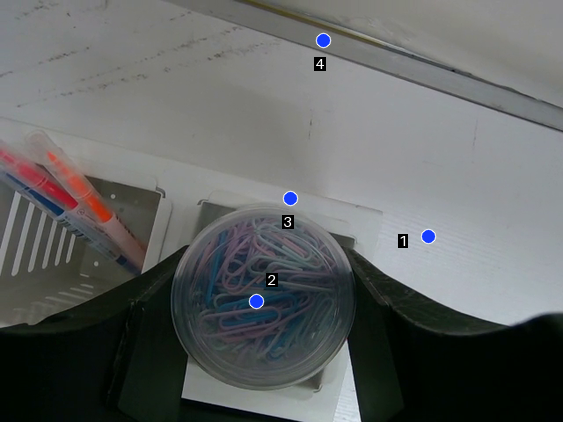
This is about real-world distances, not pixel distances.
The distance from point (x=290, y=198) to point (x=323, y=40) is 20.6 cm.
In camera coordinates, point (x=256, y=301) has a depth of 12.3 cm.
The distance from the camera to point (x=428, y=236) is 30.0 cm.
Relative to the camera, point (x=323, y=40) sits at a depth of 30.4 cm.
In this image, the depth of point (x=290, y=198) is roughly 16.3 cm.
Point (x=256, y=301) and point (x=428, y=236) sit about 22.4 cm from each other.
